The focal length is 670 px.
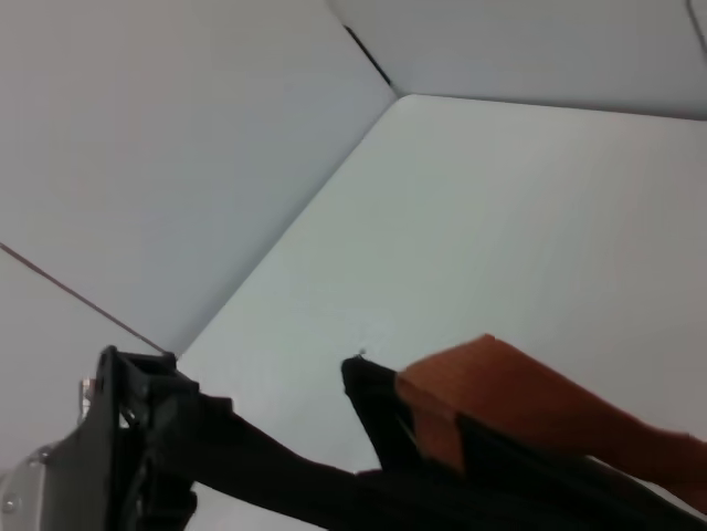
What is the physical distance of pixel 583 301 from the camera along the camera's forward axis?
1.482ft

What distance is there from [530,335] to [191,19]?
18.47 inches

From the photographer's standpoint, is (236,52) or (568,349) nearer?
(568,349)

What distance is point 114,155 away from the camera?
0.679 meters

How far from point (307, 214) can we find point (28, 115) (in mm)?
294

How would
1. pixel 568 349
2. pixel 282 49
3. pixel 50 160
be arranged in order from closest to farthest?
1. pixel 568 349
2. pixel 50 160
3. pixel 282 49

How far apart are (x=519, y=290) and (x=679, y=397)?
0.144m

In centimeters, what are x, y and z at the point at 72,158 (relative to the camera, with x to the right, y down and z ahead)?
(-28.3, -10.6, 66.1)

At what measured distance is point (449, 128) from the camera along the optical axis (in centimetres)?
69.0

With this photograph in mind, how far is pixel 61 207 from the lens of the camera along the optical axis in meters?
0.668

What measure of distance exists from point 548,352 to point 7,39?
0.537m

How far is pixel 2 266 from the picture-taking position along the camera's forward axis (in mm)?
656

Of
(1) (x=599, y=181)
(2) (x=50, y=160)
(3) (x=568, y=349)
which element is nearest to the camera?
(3) (x=568, y=349)

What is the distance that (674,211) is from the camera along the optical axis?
0.452 metres

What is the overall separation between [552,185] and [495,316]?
127mm

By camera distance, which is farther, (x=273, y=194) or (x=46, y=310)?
(x=273, y=194)

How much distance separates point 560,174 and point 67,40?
18.27 inches

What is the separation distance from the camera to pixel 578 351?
1.412ft

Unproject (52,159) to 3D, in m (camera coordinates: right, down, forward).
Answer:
(-0.298, -0.104, 0.652)

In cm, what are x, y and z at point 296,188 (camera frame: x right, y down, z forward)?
(-7.6, -9.3, 78.7)

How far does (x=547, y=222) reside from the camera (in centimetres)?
51.8

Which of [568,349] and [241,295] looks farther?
[241,295]

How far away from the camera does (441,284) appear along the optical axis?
0.549 metres
